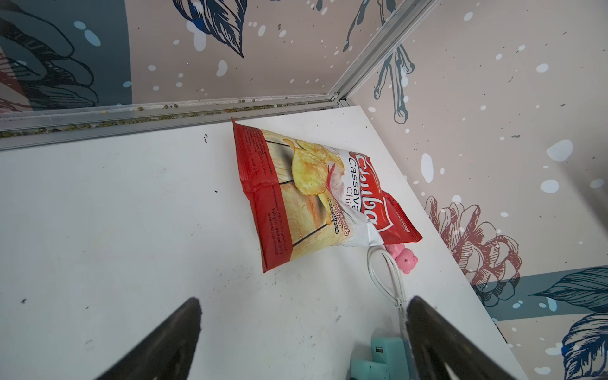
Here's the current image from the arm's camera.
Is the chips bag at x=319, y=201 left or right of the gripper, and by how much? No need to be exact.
right by 2 cm
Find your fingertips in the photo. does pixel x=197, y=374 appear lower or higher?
lower
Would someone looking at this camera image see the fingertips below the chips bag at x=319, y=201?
yes
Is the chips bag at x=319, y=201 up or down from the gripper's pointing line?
down
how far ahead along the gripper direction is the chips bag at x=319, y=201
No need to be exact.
about 16 cm
